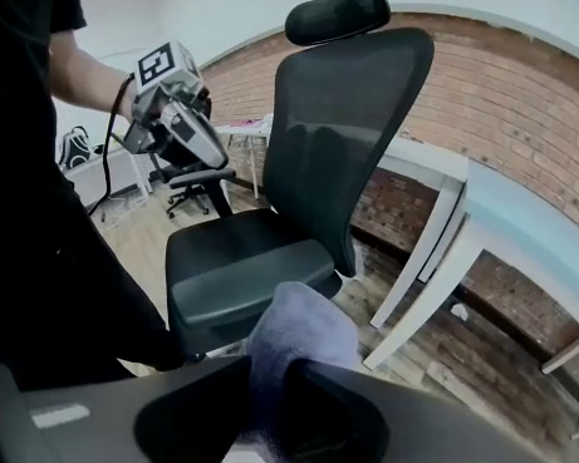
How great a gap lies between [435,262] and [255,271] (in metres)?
1.15

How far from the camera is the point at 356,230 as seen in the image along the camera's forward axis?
138.1 centimetres

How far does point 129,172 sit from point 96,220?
90.6cm

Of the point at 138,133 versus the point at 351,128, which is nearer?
the point at 138,133

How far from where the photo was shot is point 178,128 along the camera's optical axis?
206mm

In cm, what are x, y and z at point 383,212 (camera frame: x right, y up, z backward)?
(59.8, 13.2, -118.5)

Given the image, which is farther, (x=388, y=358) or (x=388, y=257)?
(x=388, y=257)

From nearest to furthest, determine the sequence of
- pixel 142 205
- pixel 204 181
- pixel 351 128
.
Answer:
1. pixel 351 128
2. pixel 204 181
3. pixel 142 205

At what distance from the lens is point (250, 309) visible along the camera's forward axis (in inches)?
8.11

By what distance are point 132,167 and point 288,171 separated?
2998 mm

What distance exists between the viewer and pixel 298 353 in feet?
0.28

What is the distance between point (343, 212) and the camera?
0.42 metres

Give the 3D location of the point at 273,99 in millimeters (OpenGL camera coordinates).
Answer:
(-108, 1075, -1441)

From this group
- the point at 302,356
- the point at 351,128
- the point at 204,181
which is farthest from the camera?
the point at 204,181

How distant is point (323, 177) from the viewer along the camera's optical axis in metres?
0.46

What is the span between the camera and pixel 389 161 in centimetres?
52.6

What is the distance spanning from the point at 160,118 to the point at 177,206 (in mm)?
1996

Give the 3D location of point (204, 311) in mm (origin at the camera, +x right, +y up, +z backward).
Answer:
(-97, -90, -190)

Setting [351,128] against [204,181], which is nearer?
[351,128]

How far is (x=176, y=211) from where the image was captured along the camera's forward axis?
5.896 feet

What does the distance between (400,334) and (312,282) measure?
1.500 ft

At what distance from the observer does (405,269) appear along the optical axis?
613 millimetres

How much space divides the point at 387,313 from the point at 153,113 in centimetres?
92.8
